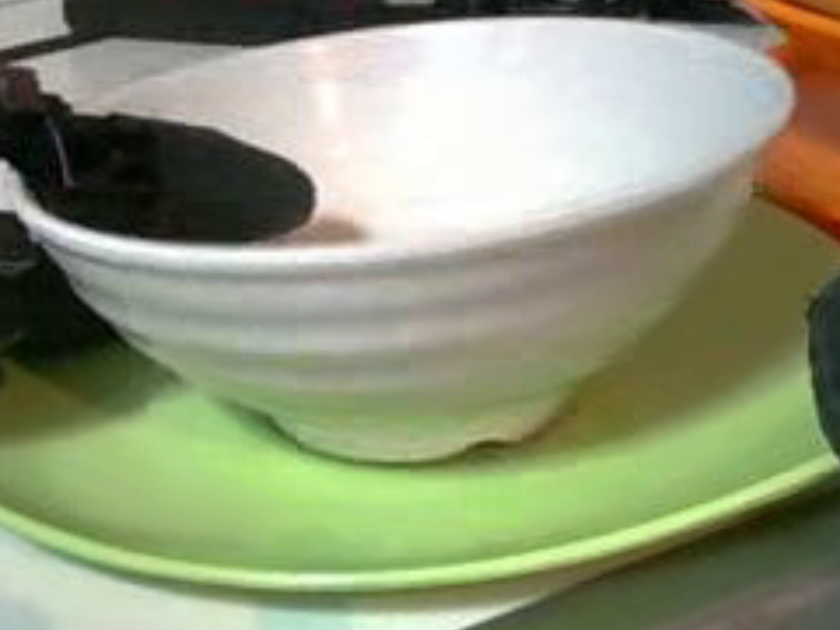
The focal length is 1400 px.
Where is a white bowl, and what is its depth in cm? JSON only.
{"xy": [526, 176], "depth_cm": 34.5}
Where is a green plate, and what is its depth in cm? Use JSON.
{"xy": [99, 456], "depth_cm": 30.1}
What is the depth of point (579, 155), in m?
0.337
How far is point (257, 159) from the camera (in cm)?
31.0
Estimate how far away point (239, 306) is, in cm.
23.1
